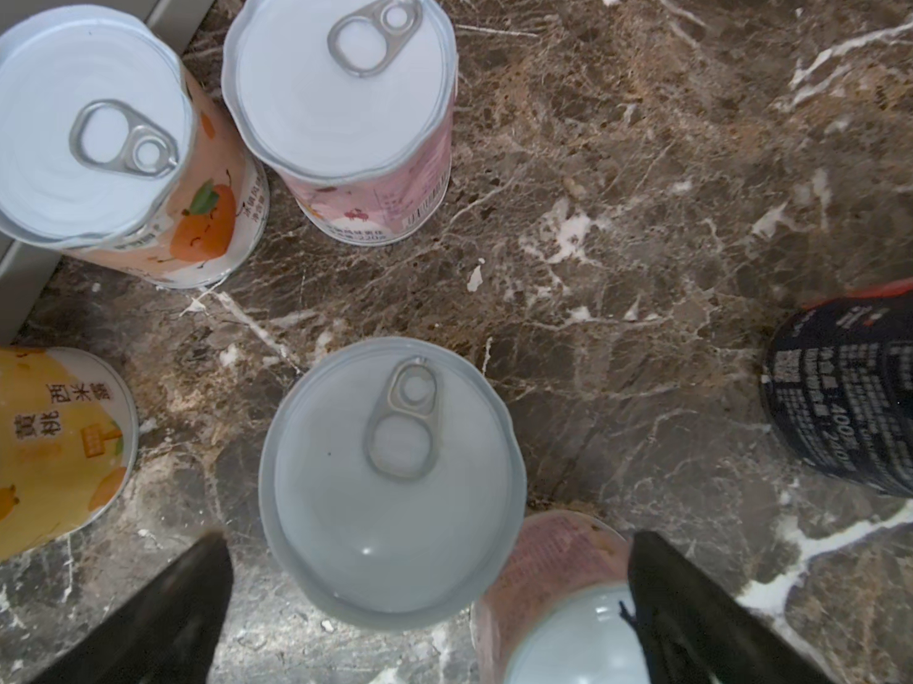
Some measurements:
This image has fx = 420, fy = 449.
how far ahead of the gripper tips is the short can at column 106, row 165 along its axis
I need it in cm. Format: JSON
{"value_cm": 7.4}
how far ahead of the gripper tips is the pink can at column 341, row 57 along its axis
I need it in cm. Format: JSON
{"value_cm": 9.2}
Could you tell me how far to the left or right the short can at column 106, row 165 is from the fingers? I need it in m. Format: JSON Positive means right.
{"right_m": -0.098}
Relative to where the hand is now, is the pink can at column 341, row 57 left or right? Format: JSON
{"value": "left"}
